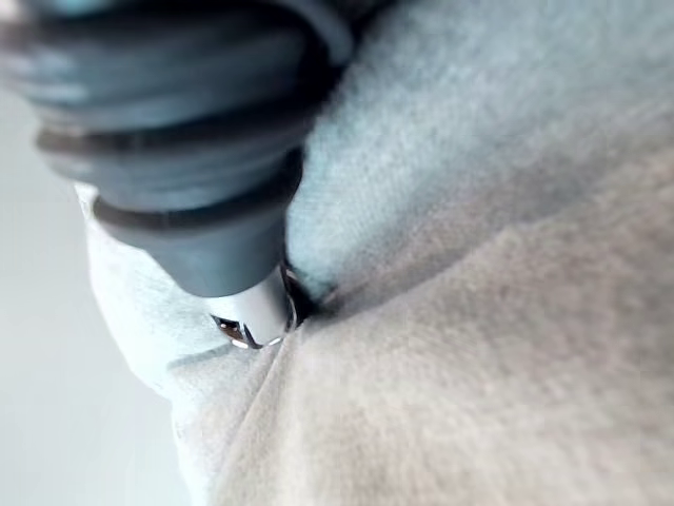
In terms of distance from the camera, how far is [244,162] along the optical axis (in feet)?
0.22

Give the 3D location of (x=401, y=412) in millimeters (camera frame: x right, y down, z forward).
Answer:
(14, 29, 62)

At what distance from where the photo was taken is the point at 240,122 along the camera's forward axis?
0.200 feet

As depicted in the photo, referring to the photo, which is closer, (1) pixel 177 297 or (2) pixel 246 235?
(2) pixel 246 235

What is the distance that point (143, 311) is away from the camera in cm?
10.6

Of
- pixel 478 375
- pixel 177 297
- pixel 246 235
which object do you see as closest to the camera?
pixel 478 375

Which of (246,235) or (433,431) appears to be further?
(246,235)

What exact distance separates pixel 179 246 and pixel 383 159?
0.178 feet

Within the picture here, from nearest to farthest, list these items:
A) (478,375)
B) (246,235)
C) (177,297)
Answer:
1. (478,375)
2. (246,235)
3. (177,297)

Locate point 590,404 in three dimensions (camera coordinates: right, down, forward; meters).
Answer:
(0.042, 0.022, 0.051)

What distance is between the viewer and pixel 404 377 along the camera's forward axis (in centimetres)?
6.4

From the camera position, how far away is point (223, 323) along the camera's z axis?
0.326ft

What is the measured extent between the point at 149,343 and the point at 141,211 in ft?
0.20

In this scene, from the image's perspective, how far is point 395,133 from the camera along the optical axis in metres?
0.07

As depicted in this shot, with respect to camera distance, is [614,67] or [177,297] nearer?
[614,67]

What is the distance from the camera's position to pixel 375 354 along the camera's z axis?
7.2 cm

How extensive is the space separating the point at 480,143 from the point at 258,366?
88mm

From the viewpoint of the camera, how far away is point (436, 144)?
0.229 ft

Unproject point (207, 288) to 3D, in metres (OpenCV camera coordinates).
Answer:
(-0.032, 0.006, 0.086)

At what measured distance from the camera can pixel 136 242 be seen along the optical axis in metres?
0.08

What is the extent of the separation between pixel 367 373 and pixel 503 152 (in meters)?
0.05

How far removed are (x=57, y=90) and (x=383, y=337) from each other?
77mm

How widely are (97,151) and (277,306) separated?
2.15 inches
